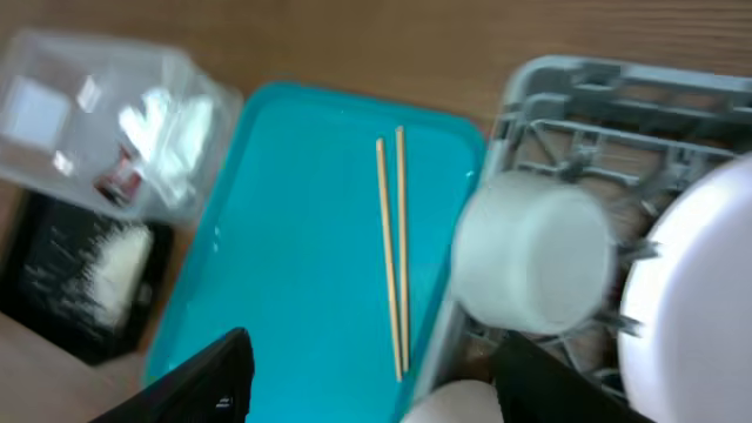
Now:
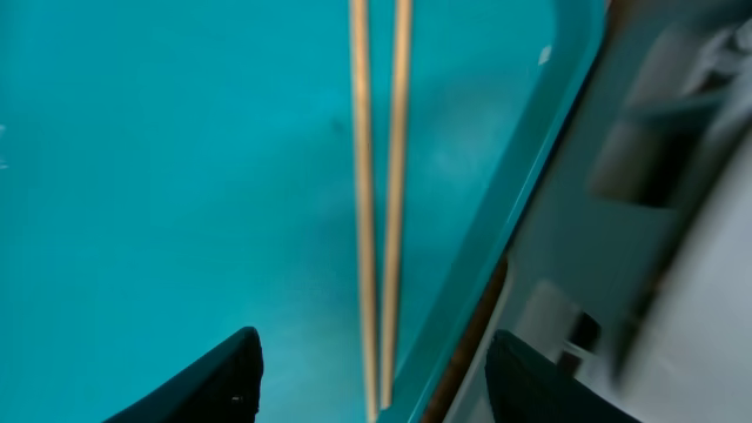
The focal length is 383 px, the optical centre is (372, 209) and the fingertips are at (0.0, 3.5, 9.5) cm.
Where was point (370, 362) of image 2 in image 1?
[396, 342]
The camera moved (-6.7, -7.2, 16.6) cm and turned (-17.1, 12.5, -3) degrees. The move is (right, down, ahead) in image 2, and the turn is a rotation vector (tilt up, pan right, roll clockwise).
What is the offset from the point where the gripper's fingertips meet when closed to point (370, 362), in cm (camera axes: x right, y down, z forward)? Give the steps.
Same point in image 1: (396, 342)
Lens distortion: small
Corrected for the turn = (396, 342) rotated by (17.1, -12.5, 3) degrees = (309, 222)
Shift in y = 222 - 362 = -140 px
Pixels from centre = 222 - 209 = 13 px
Depth = (focal length · move down - pixels from centre · move ahead) / shift = (383 · (-7.2) - 13 · 16.6) / (-140) = (-2757.6 - 215.8) / (-140) = -2973.4 / (-140) = 21.2 cm
Right of the camera = (x - centre x) · depth / focal length = (370 - 372) · 21.2 / 383 = -0.1 cm
Down from the camera = (y - centre y) · depth / focal length = (362 - 209) · 21.2 / 383 = 8.5 cm
Offset = (right, down, depth) - fingertips = (-0.1, 8.5, 21.2) - (0.0, 3.5, 9.5) = (-0.1, 5.0, 11.7) cm
Is that point where the fingertips would close? no
